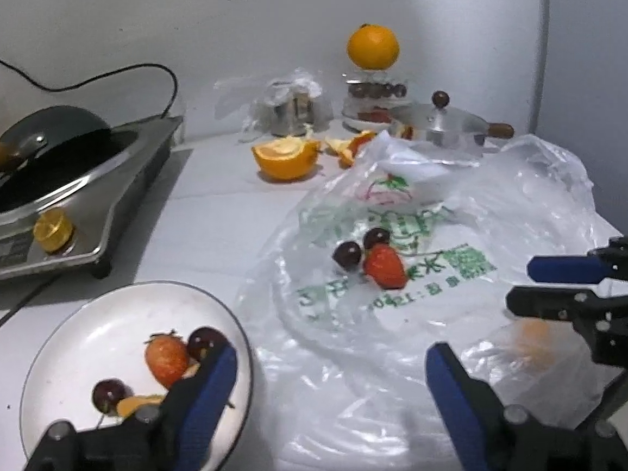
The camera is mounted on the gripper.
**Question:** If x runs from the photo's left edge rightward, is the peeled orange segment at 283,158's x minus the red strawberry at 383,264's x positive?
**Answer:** no

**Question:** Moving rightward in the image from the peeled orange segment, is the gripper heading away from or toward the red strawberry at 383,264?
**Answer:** toward

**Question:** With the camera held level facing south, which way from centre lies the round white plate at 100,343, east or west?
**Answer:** east

